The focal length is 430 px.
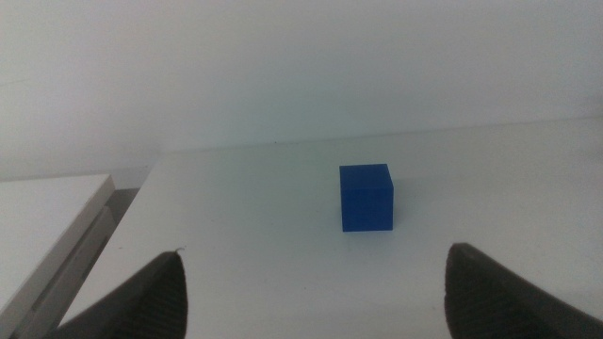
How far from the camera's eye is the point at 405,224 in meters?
0.43

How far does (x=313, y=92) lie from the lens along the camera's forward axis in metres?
0.60

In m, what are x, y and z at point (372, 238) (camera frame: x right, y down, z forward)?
(0.065, 0.066, 0.418)

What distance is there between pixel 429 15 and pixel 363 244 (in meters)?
0.33

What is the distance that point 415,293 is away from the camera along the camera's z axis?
0.35m

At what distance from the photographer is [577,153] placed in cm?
53.2

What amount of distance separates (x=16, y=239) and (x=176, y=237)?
186 mm

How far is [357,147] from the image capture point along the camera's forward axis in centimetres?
60.5

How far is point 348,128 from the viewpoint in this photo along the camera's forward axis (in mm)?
632

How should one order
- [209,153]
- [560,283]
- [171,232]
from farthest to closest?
[209,153] → [171,232] → [560,283]

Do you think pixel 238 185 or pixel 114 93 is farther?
pixel 114 93

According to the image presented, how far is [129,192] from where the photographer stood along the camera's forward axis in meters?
0.63

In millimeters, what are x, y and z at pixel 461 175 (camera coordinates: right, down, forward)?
(185, 4, 510)

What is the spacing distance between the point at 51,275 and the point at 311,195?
0.950 feet

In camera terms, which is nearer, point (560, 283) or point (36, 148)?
point (560, 283)

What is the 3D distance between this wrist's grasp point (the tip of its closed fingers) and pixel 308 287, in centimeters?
25.8

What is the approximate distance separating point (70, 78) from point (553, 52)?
66.3 centimetres

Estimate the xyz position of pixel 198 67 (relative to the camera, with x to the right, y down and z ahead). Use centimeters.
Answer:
(-14.8, -14.4, 58.6)

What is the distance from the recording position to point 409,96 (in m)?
0.61

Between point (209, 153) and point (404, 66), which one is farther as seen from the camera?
point (209, 153)

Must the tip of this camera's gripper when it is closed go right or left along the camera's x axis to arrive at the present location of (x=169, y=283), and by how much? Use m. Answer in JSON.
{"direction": "left", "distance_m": 0.037}

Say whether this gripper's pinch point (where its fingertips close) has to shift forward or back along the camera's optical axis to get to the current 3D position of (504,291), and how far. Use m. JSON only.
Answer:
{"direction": "back", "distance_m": 0.031}

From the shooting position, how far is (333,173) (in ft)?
1.78

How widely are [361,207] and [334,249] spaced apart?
48 mm

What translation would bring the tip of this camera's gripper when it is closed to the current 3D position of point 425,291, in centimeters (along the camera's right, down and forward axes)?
(9.4, 7.0, 23.2)

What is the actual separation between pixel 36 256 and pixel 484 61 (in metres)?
0.59

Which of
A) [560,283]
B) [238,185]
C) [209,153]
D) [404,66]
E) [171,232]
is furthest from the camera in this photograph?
[209,153]
